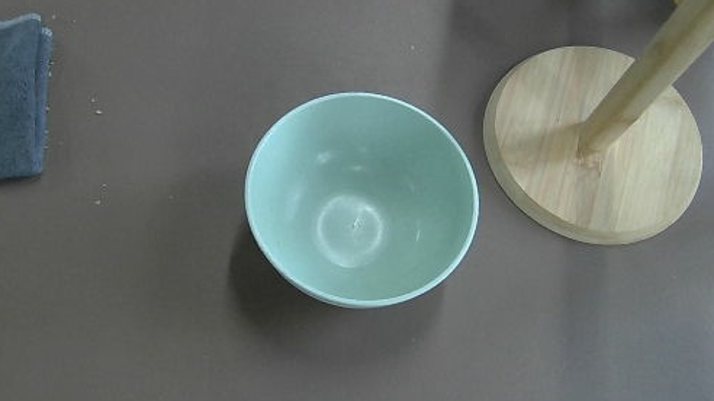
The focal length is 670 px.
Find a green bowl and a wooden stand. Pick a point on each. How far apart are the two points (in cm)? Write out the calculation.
Green bowl: at (360, 196), depth ≈ 43.0 cm
Wooden stand: at (592, 140), depth ≈ 44.3 cm
Gap across the image ≈ 15.9 cm
Depth gap = 44.3 - 43.0 = 1.3 cm
Total distance = √(gap across the image² + depth gap²) = √(15.9² + 1.3²) = 16.0 cm
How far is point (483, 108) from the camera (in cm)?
47.5
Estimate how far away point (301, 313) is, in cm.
41.5
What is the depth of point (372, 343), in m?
0.410
